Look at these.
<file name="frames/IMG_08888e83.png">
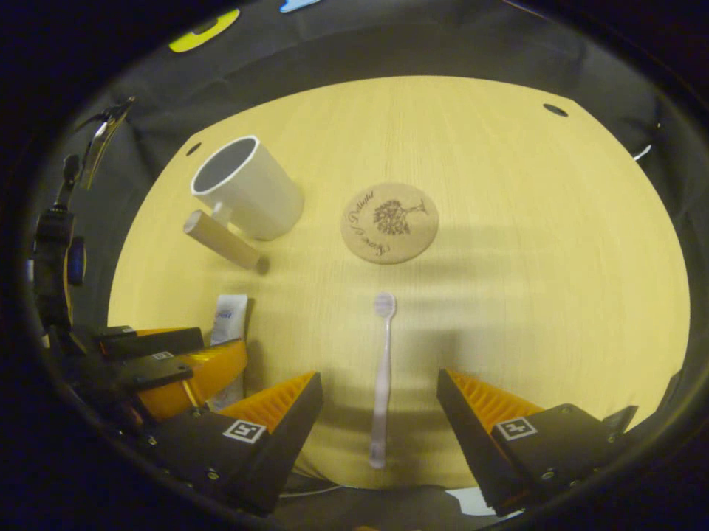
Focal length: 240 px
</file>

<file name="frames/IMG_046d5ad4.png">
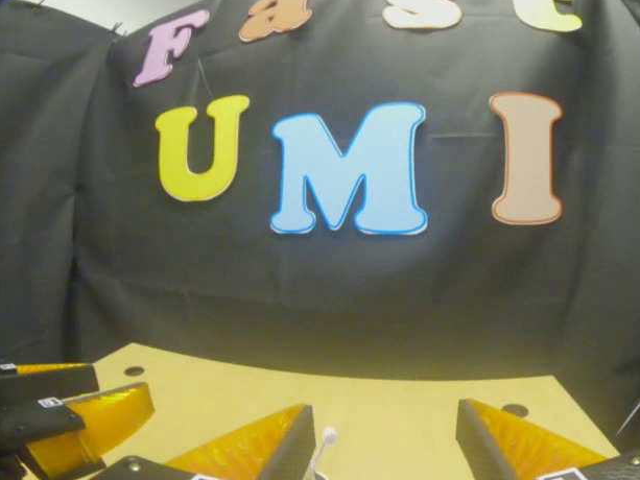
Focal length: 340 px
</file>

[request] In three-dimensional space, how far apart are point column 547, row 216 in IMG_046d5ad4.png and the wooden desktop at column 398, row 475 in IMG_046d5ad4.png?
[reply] roughly 58.6 cm
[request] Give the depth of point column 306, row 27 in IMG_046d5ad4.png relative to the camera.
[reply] roughly 72.9 cm
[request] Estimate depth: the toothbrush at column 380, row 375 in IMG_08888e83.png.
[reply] roughly 16.3 cm
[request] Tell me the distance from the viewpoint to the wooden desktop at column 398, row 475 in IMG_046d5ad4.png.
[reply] roughly 35.2 cm
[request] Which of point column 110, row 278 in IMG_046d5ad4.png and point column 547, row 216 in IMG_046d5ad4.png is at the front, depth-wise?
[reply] point column 547, row 216 in IMG_046d5ad4.png
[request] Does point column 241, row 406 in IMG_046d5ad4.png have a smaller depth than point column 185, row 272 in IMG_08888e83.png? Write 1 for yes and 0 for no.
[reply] 0
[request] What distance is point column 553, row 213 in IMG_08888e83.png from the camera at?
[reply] roughly 17.4 cm
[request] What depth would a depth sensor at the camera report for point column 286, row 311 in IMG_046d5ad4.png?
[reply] roughly 77.6 cm
